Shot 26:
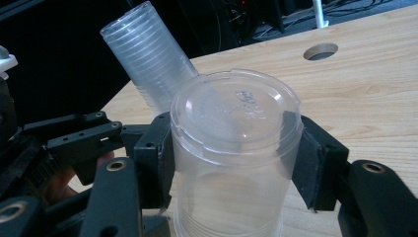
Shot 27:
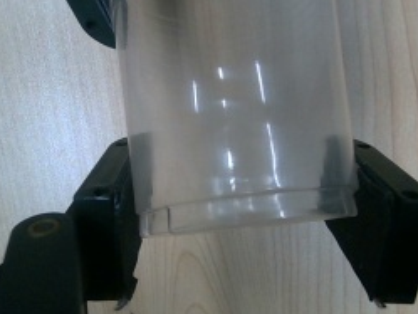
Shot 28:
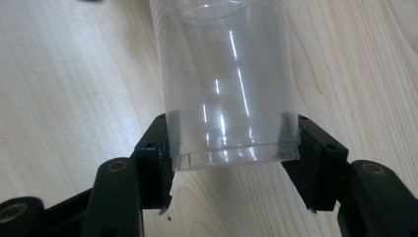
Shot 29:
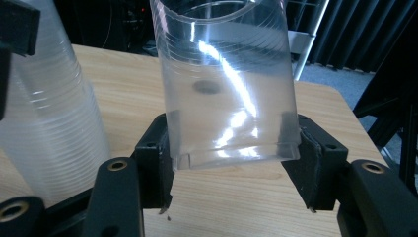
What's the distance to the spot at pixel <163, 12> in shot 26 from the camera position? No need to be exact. It's 1.50 m away.
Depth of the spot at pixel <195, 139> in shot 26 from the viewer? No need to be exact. It's 0.08 m away.
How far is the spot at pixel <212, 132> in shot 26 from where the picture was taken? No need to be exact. That's 0.08 m.
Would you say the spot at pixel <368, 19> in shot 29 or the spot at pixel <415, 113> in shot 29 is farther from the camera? The spot at pixel <368, 19> in shot 29, I'd say.
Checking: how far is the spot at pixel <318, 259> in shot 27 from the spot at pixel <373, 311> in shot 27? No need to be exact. I'd say 0.05 m.
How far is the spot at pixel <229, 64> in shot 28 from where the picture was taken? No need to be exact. Its depth is about 0.07 m.
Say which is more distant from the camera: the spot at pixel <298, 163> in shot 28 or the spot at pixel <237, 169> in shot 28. It's the spot at pixel <237, 169> in shot 28.
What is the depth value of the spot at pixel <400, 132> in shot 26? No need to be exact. 0.19 m.
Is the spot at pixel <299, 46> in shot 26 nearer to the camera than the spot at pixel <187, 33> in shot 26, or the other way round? It's the spot at pixel <299, 46> in shot 26.
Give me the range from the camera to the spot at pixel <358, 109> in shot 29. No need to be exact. Close to 1.19 m.
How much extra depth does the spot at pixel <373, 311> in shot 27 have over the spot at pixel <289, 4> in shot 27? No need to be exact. Looks like 0.13 m.
